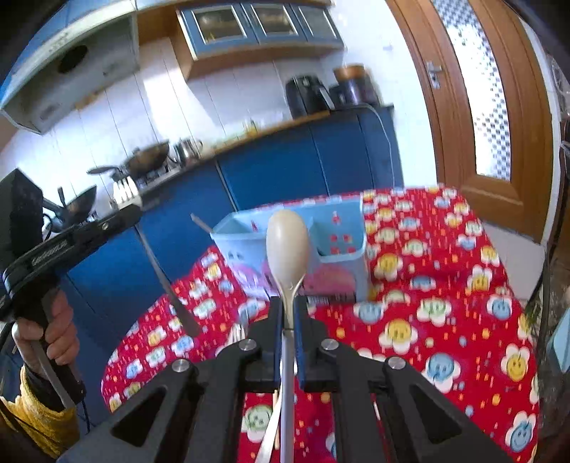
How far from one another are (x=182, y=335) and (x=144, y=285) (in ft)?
1.925

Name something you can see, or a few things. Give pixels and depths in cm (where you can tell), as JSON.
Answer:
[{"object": "beige spoon", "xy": [288, 249], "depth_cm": 12.9}, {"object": "yellow sleeve", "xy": [46, 424]}, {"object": "table", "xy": [435, 321], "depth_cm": 17.7}, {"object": "light blue utensil holder", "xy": [338, 235], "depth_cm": 26.8}]

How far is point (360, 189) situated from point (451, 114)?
80.2 centimetres

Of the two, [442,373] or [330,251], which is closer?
[442,373]

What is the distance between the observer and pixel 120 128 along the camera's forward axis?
823 mm

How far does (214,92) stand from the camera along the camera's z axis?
103.9 cm

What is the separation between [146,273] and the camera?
714 millimetres

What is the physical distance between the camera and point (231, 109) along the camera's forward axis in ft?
3.717

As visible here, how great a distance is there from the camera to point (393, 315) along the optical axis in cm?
20.6

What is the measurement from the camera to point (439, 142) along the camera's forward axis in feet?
3.331

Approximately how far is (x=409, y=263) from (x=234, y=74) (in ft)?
4.817

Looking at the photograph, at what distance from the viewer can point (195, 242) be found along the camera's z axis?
0.797 meters

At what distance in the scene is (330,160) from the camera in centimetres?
102.1

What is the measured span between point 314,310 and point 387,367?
195 mm

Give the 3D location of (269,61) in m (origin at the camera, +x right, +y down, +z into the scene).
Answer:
(-0.116, -1.301, 1.115)

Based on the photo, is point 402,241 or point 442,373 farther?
point 402,241

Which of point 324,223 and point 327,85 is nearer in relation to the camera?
point 324,223

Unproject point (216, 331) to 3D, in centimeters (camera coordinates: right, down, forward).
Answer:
(-9.6, 11.6, 27.7)
